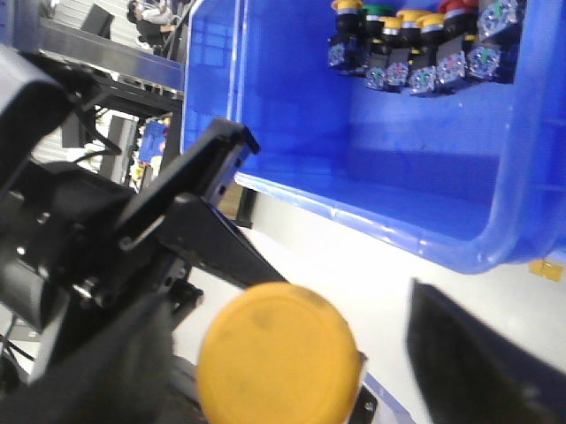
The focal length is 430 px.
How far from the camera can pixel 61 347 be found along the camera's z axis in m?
0.16

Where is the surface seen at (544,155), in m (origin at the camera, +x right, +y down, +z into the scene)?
(0.105, -0.018, 0.176)

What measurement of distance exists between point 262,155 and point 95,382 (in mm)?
501

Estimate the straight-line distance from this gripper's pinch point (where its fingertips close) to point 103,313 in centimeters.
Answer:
8.4

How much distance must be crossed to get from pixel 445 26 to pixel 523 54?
0.26m

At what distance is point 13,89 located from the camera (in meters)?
0.13

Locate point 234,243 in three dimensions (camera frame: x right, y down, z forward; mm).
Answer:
(-17, 15, 160)

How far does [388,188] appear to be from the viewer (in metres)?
0.52

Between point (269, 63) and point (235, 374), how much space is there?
19.88 inches

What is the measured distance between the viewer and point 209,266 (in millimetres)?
159

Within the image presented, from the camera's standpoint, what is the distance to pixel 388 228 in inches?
9.88

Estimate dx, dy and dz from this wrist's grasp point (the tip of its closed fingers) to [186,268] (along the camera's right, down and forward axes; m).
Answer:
(-0.045, -0.002, 0.078)

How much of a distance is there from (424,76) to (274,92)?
20.2cm

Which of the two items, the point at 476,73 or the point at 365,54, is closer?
the point at 476,73

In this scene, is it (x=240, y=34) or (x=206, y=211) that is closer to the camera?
(x=206, y=211)

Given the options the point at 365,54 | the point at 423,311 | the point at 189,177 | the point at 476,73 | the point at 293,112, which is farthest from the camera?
the point at 293,112

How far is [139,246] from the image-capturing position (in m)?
0.17

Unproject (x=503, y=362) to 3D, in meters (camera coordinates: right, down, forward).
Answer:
(0.039, 0.028, 0.076)

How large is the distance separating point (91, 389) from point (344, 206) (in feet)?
0.81

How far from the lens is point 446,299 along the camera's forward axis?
102 millimetres

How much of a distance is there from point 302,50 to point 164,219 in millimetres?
460

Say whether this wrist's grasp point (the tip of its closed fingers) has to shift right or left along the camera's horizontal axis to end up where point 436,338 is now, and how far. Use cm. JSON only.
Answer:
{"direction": "right", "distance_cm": 3.1}

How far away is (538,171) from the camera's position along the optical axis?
0.18 metres

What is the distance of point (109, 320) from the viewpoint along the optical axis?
16.6cm

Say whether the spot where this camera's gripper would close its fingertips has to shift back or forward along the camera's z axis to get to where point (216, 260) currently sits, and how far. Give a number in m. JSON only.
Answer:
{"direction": "forward", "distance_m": 0.042}

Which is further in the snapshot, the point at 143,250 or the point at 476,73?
the point at 476,73

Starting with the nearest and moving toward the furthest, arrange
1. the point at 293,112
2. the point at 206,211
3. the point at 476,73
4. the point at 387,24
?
the point at 206,211 → the point at 476,73 → the point at 387,24 → the point at 293,112
